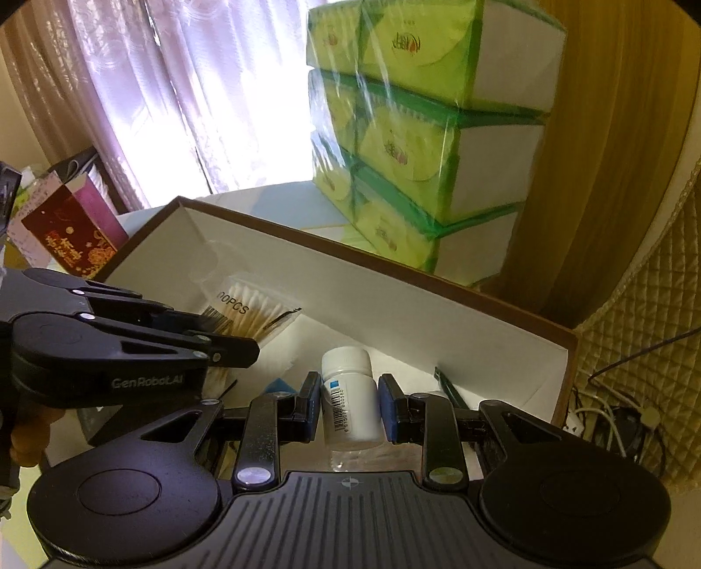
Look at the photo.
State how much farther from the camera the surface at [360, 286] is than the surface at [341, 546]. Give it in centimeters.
Roughly 16.7 cm.
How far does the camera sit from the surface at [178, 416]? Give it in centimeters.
Roughly 7.6 cm.
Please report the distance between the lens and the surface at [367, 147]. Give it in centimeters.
Roughly 26.7 cm.
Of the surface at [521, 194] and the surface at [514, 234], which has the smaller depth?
The surface at [521, 194].
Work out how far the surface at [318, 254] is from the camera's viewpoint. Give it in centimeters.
Roughly 20.6 cm.
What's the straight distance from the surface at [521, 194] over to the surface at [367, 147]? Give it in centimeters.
Roughly 13.8 cm.
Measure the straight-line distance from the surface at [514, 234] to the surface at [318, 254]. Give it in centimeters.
Roughly 17.8 cm.
